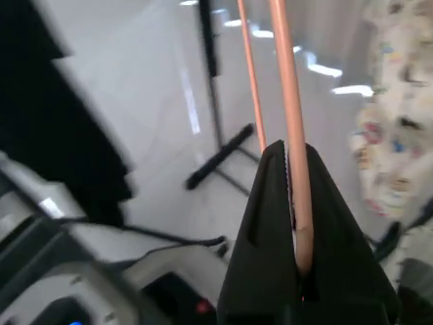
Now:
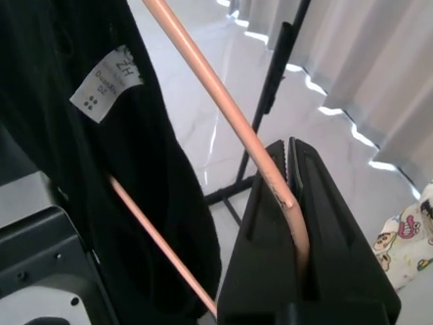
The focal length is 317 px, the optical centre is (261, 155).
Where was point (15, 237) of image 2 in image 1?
[10, 249]
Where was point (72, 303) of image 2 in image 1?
[76, 281]
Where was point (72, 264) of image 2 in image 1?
[67, 254]
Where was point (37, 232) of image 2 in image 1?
[27, 239]
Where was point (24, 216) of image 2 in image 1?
[11, 230]
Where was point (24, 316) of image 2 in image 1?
[42, 303]
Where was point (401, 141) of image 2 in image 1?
[358, 57]
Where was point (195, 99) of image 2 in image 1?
[154, 86]
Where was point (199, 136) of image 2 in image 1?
[170, 120]
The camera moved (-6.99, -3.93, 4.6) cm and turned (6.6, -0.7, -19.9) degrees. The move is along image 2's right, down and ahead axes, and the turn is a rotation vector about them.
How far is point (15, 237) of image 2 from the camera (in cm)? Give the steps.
Same point in image 1: (10, 249)
Lens distortion: too large to triangulate
Estimated depth ≈ 32.6 cm
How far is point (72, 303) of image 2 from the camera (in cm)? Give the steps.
Same point in image 1: (76, 281)
Lens distortion: small
With the camera's turn undone = (76, 281) rotated by (-6.6, 0.7, 19.9) degrees = (34, 249)
Disparity in y = 249 − 303 = -54 px
Pixels from centre = 249 − 155 = 94 px
Depth = (focal length × move down − pixels from centre × move ahead) ÷ disparity = (317 × (-3.93) − 94 × 4.6) ÷ (-54) = (-1245.81 − 432.4) ÷ (-54) = -1678.21 ÷ (-54) = 31.1 cm
